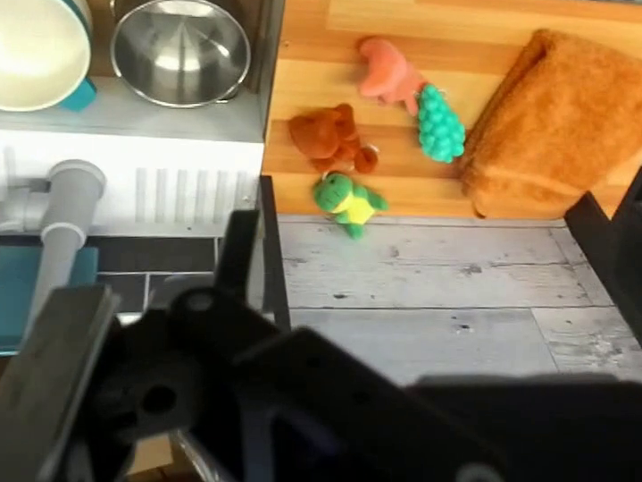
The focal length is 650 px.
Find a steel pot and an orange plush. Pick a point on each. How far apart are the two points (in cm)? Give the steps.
Steel pot: pixel (178, 46), depth ≈ 59.6 cm
Orange plush: pixel (324, 131), depth ≈ 54.5 cm
Offset in the image plane ≈ 15.6 cm
Depth offset = 59.6 − 54.5 = 5.1 cm
Distance = √(offset in the image plane² + depth offset²) = √(15.6² + 5.1²) = 16.4 cm
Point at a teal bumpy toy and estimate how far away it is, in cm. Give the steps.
Position in the image: (439, 125)
Edge pixels: (441, 93), (441, 162)
Apparent size = 162 − 93 = 69 px
Real size ≈ 6.1 cm
Depth = focal length × real size ÷ apparent size = 650 × 6.1 ÷ 69 = 57.5 cm
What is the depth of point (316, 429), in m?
0.081
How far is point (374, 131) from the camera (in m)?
0.598
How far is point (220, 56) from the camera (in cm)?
60.2
